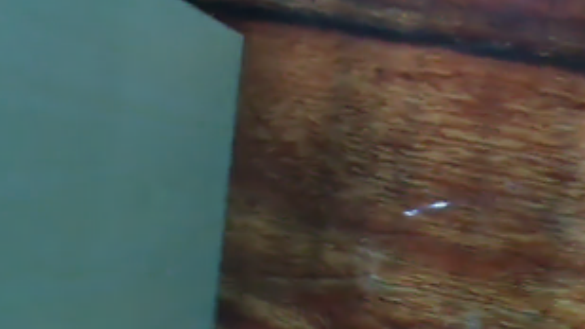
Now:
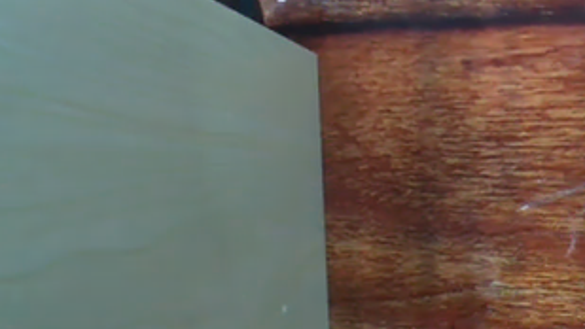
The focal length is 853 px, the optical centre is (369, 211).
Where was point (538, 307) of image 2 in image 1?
[408, 304]
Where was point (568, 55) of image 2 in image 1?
[469, 82]
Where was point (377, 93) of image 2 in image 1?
[294, 84]
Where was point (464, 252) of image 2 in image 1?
[350, 244]
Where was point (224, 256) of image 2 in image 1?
[119, 216]
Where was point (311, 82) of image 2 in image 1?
[233, 63]
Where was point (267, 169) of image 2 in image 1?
[176, 141]
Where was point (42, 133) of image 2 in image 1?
out of view
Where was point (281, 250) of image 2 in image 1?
[177, 217]
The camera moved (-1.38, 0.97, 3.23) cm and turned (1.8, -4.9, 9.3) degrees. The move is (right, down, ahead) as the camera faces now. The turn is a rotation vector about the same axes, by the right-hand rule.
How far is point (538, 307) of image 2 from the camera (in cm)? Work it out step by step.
Match in image 1: (408, 304)
Lens distortion: small
Corrected for the turn = (408, 304) rotated by (-1.8, 4.9, -9.3) degrees = (498, 318)
Shift in x = 498 - 538 = -40 px
Pixels from centre = 498 - 369 = 129 px
Depth = (focal length * move right - pixels from centre * move ahead) / shift = (853 * (-1.38) - 129 * 3.23) / (-40) = (-1177.14 - 416.67) / (-40) = -1593.81 / (-40) = 39.8 cm
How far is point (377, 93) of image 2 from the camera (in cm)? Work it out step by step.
Match in image 1: (294, 84)
Lens distortion: small
Corrected for the turn = (294, 84) rotated by (-1.8, 4.9, -9.3) degrees = (350, 119)
Shift in x = 350 - 377 = -27 px
Pixels from centre = 350 - 369 = -19 px
Depth = (focal length * move right - pixels from centre * move ahead) / shift = (853 * (-1.38) - (-19) * 3.23) / (-27) = (-1177.14 - (-61.37)) / (-27) = -1115.77 / (-27) = 41.3 cm
